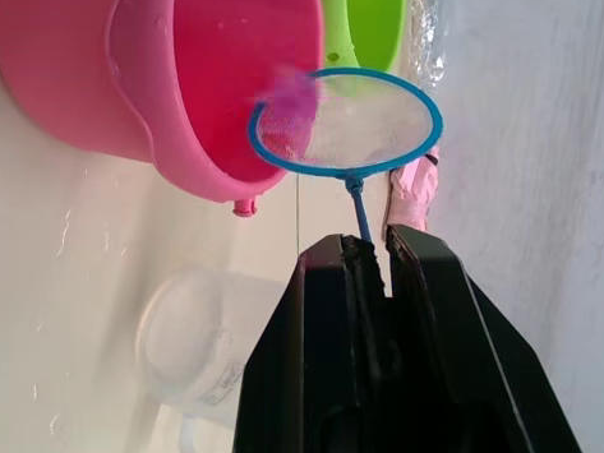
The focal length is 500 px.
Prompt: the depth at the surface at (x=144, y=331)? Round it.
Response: 29cm

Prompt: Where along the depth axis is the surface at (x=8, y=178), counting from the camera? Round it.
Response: 20cm

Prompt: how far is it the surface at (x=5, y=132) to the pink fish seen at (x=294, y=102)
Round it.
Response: 11cm

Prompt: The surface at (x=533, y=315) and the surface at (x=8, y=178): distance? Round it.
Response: 82cm

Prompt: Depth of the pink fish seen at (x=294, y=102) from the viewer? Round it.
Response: 19cm

